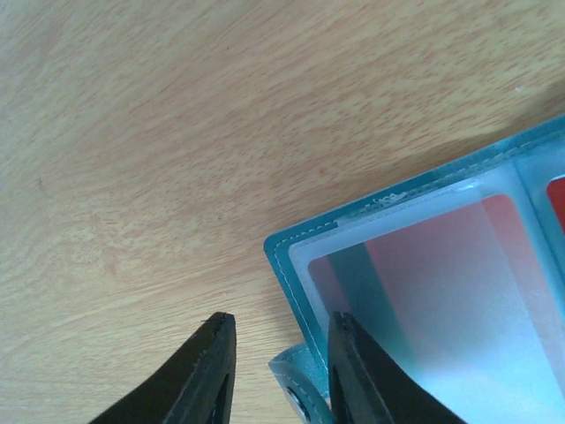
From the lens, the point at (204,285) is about 13.9cm away.
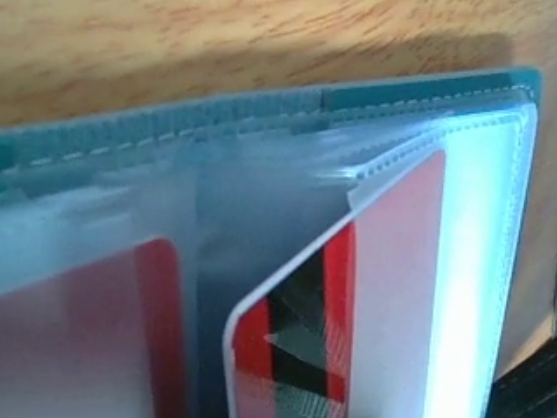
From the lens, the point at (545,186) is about 15.7cm away.
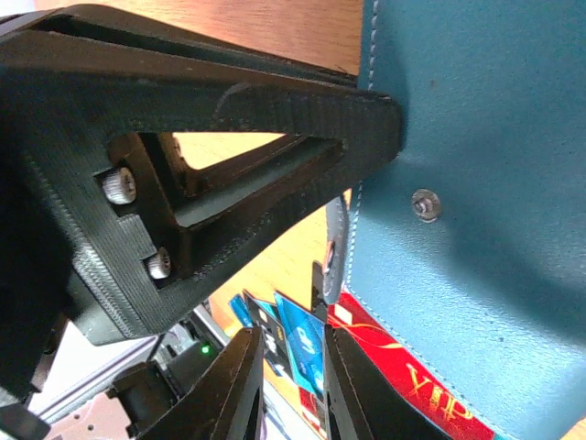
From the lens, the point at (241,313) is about 33.4cm away.
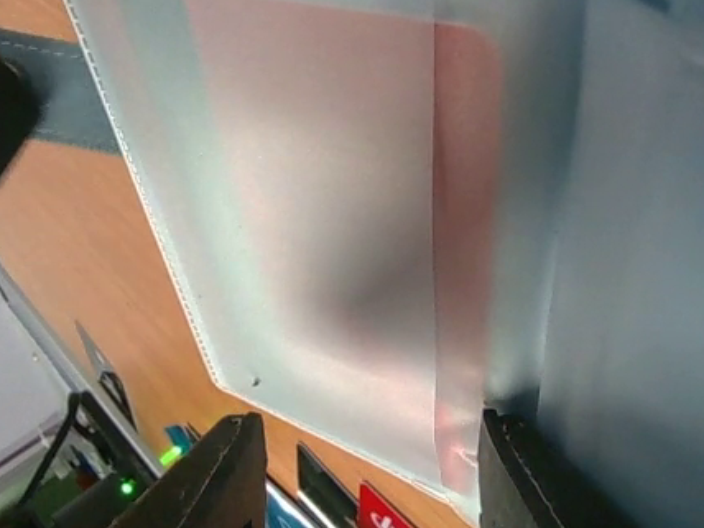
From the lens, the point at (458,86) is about 6.2cm away.
